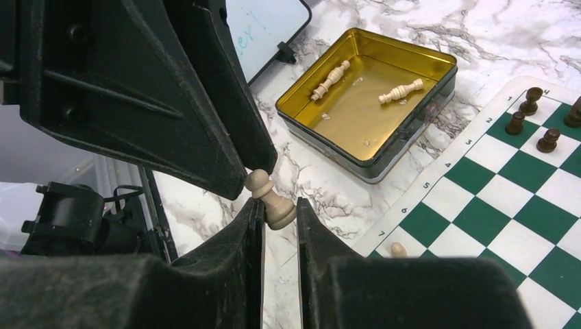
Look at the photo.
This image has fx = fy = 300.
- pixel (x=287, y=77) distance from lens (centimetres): 51.4
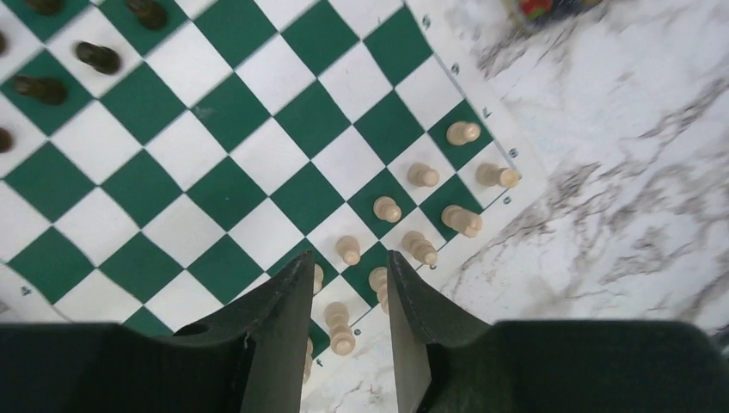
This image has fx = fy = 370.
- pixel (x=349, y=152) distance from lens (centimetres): 25.3
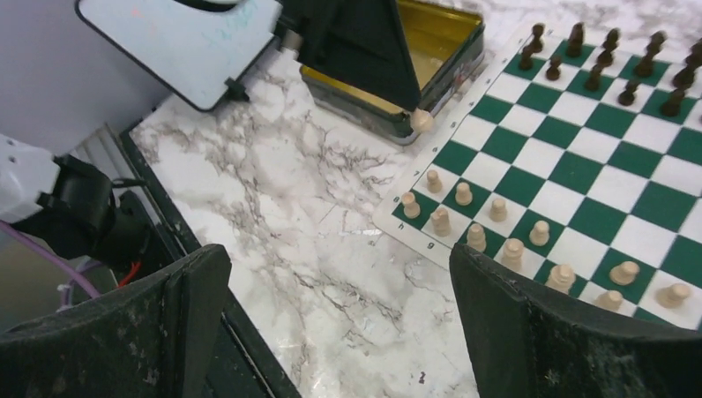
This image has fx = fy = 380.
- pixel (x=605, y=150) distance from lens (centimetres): 37.1
